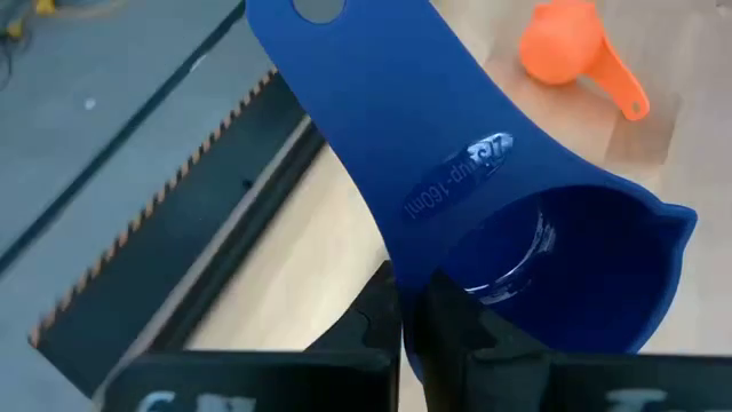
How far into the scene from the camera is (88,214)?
138.1 cm

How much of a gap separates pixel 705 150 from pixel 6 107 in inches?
94.48

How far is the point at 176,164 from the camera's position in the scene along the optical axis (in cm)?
145.3

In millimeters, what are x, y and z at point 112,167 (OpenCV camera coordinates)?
(-1028, -168, 1468)

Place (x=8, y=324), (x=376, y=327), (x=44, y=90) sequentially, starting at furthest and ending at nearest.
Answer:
(x=44, y=90)
(x=8, y=324)
(x=376, y=327)

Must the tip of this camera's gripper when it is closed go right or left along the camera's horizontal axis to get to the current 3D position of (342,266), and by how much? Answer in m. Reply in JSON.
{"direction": "left", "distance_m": 0.033}

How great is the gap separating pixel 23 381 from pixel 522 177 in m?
1.601

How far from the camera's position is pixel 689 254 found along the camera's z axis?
0.291 metres

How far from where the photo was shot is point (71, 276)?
127.4 centimetres

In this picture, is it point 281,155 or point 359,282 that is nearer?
point 359,282

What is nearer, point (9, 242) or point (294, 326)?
point (294, 326)

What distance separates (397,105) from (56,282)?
1624mm

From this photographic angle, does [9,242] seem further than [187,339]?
Yes

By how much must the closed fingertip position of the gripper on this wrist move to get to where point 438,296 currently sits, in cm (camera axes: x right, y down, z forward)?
(0.5, 0.0, -2.9)

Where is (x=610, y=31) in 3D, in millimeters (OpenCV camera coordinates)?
(264, -195, 401)

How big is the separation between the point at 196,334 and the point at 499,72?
0.381 m

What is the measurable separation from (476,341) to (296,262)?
0.268 m

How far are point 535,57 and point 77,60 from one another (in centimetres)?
218.9

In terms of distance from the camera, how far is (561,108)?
36.2cm

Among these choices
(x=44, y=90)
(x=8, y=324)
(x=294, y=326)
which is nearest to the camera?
(x=294, y=326)

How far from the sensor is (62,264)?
4.247ft

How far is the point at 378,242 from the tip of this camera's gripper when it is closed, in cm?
20.9

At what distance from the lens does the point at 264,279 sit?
1.022 ft

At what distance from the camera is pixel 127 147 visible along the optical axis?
151.0 cm

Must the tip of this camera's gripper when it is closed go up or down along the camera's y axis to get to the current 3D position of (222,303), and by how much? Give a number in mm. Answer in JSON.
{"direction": "down", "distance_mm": 59}

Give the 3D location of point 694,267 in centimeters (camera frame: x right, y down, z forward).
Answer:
(25.4, 4.5, 28.6)

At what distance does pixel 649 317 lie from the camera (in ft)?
0.351
